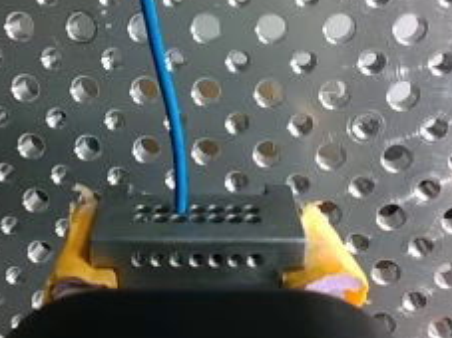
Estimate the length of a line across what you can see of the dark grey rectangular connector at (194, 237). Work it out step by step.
True size: about 4.3 cm
Endpoints: (92, 238), (303, 236)
Size in pixels = sqrt((303 - 92)^2 + (238 - 236)^2) = 211 px
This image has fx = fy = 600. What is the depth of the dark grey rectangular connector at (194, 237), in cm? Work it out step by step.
Distance from the camera = focal length * true size / size in pixels = 600 * 4.3 / 211 = 12.2 cm
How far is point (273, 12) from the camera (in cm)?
18.1
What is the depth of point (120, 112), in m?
0.20
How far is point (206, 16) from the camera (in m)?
0.18
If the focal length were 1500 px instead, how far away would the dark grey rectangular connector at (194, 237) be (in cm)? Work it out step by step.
Distance from the camera = focal length * true size / size in pixels = 1500 * 4.3 / 211 = 30.6 cm
